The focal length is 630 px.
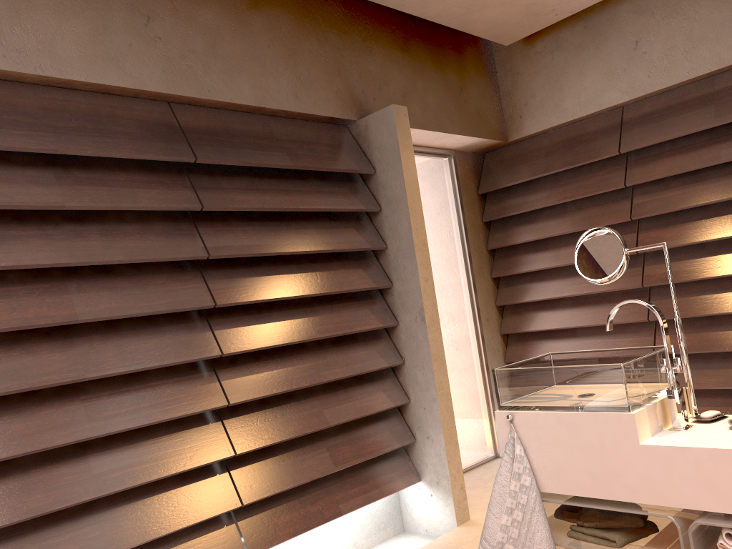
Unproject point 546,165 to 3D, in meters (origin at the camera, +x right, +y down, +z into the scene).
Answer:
(1.11, -0.67, 3.91)

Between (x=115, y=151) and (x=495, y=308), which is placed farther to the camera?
(x=495, y=308)

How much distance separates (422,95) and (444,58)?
1.22ft

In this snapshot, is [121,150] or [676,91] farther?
[676,91]

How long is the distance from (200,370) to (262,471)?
0.48 metres

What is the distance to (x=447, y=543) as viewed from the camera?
2.73 metres

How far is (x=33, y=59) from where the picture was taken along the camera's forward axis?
216 centimetres

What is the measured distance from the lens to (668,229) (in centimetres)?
344

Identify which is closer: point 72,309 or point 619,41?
point 72,309

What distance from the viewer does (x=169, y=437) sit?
228 cm

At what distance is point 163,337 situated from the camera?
7.59ft

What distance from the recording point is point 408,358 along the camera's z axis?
10.1ft

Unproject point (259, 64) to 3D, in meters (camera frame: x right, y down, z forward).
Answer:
(-0.48, -0.94, 2.83)

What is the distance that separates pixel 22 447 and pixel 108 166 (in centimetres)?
100

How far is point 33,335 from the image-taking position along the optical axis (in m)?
2.05

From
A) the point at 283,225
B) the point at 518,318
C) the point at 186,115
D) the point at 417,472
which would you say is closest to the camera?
the point at 186,115

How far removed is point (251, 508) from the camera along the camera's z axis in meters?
2.49

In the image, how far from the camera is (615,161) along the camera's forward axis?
3.66m

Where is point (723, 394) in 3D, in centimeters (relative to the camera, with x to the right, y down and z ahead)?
(187, 63, 332)

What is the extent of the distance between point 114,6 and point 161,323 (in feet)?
3.96

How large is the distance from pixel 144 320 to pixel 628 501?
169 cm

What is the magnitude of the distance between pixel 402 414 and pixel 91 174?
178 cm

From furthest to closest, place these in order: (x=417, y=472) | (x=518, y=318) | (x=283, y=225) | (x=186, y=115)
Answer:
(x=518, y=318)
(x=417, y=472)
(x=283, y=225)
(x=186, y=115)
